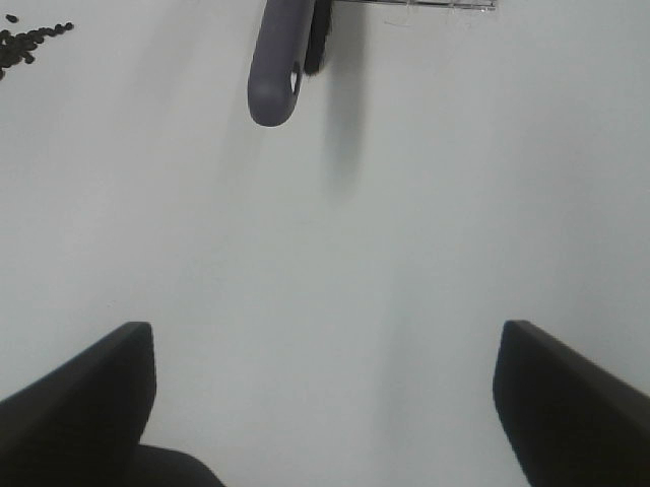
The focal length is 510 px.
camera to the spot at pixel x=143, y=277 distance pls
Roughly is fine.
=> 393 mm
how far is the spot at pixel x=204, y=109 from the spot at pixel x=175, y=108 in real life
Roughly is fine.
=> 26 mm
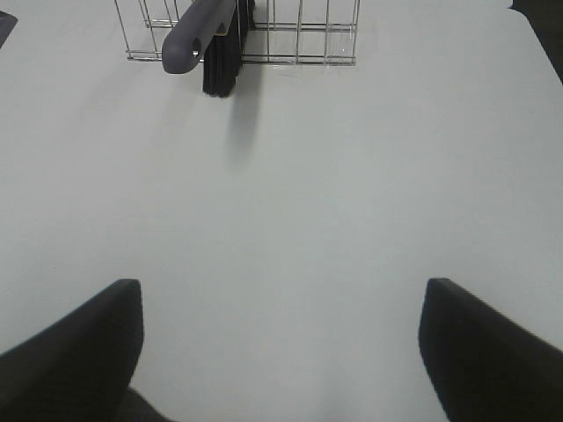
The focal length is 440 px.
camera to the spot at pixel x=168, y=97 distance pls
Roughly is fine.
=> 534 mm
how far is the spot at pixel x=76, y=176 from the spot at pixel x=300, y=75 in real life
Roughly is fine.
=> 292 mm
